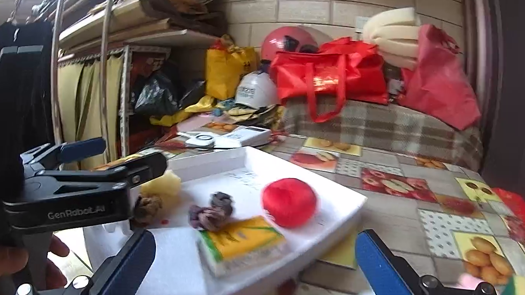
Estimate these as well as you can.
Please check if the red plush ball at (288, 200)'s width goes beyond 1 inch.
yes
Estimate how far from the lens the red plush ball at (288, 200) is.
about 27 centimetres
